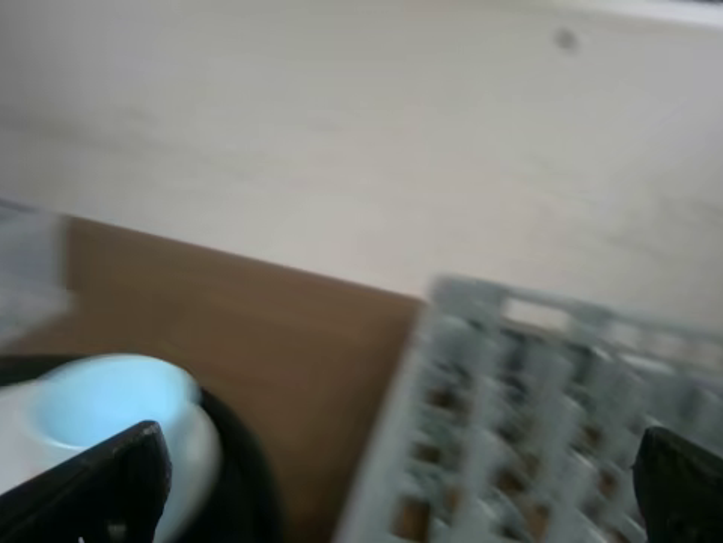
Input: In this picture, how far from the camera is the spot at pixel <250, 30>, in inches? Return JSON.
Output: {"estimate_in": 24.0}
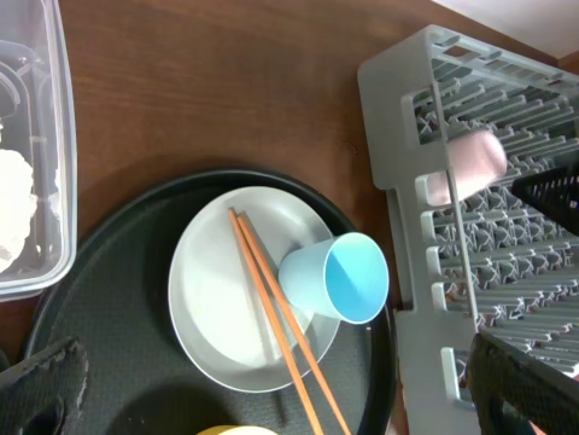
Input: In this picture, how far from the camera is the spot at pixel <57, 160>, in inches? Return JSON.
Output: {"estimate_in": 8.4}
